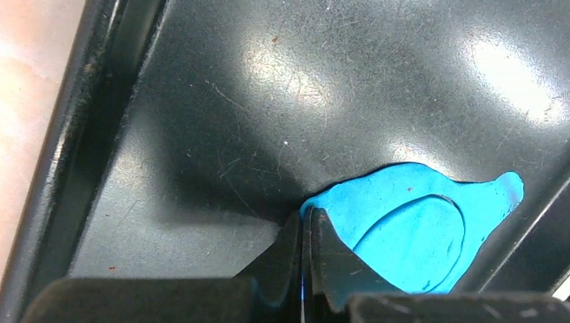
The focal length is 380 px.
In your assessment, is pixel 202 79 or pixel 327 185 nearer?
pixel 202 79

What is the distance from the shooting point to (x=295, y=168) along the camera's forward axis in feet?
0.461

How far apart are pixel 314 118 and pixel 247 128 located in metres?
0.024

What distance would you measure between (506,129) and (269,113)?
4.28 inches

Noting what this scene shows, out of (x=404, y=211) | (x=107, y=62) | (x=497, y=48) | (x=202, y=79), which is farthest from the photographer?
(x=404, y=211)

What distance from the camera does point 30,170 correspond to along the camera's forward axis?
4.59 inches

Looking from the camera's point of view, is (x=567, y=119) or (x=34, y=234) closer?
(x=34, y=234)

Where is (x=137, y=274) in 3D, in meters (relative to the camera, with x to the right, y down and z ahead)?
(-0.055, 0.043, 0.143)

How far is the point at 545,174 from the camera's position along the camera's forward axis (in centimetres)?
18.2

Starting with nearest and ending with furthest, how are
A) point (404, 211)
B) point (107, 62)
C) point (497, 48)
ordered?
point (107, 62), point (497, 48), point (404, 211)

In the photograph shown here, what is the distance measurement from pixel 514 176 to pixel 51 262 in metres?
0.195

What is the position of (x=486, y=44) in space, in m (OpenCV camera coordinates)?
(0.077, -0.045, 0.138)

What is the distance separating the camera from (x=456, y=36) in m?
0.133

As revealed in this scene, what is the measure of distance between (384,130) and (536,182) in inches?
4.02

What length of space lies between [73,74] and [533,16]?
0.510ft

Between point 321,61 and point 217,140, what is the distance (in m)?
0.043

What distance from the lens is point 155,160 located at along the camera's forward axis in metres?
0.125

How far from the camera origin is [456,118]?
0.150 m

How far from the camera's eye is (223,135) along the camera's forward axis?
5.01 inches

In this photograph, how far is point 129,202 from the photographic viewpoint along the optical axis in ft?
0.423

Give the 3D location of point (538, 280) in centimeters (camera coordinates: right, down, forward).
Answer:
(14.0, 6.6, 19.6)

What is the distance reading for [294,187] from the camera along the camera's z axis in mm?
144

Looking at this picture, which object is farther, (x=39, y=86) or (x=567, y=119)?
(x=567, y=119)
